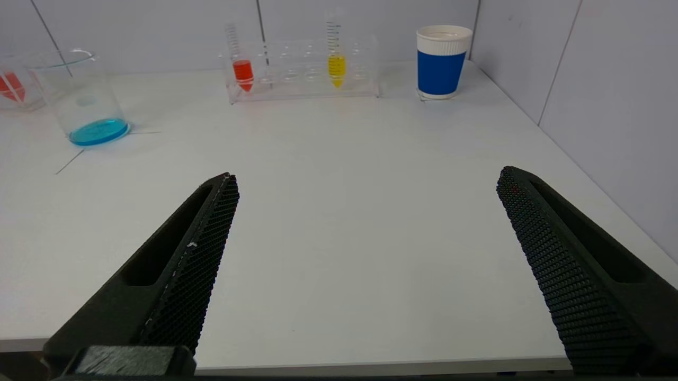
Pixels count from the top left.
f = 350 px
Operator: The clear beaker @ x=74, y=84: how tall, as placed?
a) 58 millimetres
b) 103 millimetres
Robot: b
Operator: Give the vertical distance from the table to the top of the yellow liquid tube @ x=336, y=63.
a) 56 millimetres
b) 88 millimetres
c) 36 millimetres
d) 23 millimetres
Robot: a
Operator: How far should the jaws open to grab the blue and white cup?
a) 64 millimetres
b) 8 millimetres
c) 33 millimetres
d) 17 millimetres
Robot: a
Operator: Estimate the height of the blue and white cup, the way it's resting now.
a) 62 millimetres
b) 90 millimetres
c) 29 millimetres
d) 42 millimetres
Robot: b
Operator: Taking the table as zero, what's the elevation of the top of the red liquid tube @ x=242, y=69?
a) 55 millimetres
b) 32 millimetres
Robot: a
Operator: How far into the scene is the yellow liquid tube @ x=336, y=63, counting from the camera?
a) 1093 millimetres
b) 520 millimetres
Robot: b
